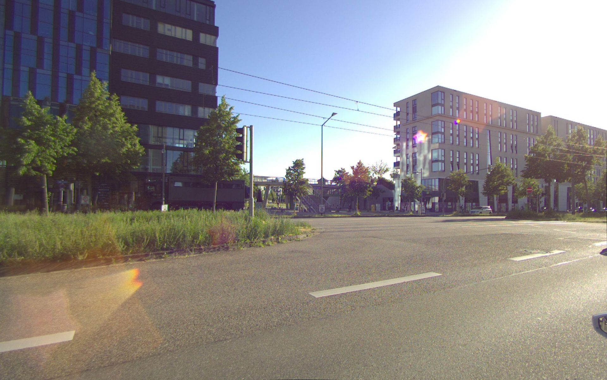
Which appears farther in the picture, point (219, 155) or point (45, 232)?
point (219, 155)

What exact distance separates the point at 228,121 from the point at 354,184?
16.7m

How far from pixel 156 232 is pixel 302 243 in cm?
402

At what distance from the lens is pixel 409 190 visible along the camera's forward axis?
1677 inches

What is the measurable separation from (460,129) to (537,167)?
35.1 m

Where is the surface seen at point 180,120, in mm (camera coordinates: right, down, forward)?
(-16610, -9083, 41175)

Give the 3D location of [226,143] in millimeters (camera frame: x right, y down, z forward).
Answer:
(-7915, -4614, 30928)

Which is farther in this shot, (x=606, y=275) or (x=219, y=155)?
(x=219, y=155)

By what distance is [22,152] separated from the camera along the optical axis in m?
13.2

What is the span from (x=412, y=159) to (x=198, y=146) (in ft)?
177

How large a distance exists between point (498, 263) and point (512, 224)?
41.4 feet

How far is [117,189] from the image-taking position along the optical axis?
38.0 meters

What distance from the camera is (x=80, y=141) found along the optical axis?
73.9 ft

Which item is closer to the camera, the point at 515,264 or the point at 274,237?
the point at 515,264

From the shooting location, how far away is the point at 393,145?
77.4m

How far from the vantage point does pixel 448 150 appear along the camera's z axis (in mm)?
66045

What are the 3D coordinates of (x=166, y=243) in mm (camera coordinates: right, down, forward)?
(-3406, 1190, 7580)

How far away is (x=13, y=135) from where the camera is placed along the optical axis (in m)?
14.1

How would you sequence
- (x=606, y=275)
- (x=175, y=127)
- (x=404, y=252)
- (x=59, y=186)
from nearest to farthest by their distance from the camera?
(x=606, y=275), (x=404, y=252), (x=59, y=186), (x=175, y=127)

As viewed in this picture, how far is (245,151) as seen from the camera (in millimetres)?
10180

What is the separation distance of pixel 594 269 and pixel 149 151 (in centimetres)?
4275

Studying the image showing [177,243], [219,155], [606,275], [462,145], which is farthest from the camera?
[462,145]

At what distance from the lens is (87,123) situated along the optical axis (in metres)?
24.7
